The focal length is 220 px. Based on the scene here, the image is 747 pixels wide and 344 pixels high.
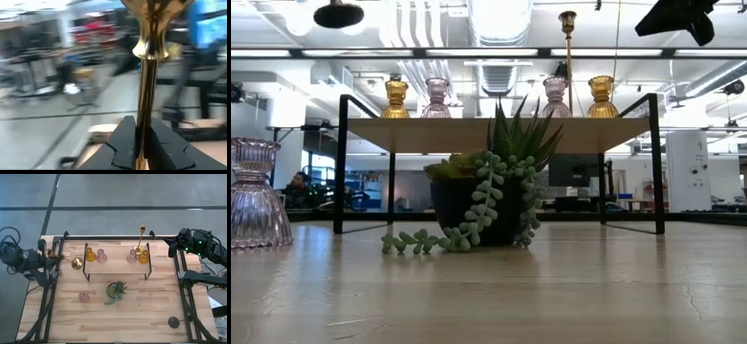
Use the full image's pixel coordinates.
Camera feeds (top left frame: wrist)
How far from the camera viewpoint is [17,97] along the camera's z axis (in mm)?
4550

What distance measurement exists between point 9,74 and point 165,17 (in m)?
4.82

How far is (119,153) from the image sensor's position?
6.7cm

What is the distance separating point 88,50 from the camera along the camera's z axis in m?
4.50

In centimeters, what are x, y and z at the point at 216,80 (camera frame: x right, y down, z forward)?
(48.4, -2.0, 99.9)

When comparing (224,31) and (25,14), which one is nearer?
(224,31)

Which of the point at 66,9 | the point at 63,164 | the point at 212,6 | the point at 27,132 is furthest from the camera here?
the point at 66,9

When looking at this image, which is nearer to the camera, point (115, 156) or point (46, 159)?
point (115, 156)

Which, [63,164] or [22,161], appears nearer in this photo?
[63,164]

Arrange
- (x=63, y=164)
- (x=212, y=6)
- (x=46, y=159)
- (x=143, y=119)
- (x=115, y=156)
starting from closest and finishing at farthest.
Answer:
(x=115, y=156), (x=143, y=119), (x=63, y=164), (x=212, y=6), (x=46, y=159)

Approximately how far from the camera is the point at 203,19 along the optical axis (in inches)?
42.16

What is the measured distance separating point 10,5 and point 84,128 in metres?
3.02

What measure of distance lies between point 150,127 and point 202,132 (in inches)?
31.61

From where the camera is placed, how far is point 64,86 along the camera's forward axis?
4109 millimetres

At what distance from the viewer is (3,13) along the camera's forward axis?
431.6 centimetres

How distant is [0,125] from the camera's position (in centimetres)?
356.7

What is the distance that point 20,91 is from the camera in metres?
4.49

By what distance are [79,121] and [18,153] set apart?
2.890ft

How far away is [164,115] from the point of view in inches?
32.35

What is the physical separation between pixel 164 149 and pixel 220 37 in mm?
1260

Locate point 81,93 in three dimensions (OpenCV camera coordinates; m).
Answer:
(-0.604, 0.173, 4.134)

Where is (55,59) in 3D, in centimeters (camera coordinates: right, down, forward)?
(-117.2, -49.9, 438.4)

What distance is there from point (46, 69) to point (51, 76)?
166 millimetres
